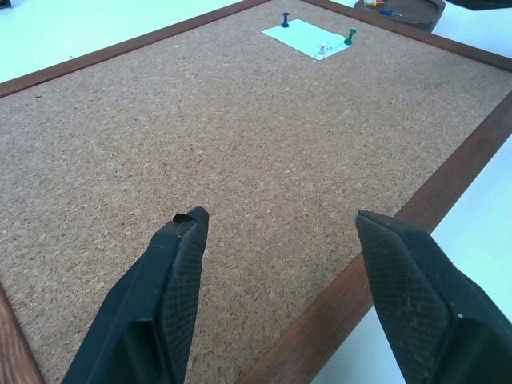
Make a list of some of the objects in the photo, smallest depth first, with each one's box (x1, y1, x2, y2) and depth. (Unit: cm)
framed cork board: [0, 0, 512, 383]; 20.8 cm
pale green paper note: [263, 19, 350, 60]; 29.3 cm

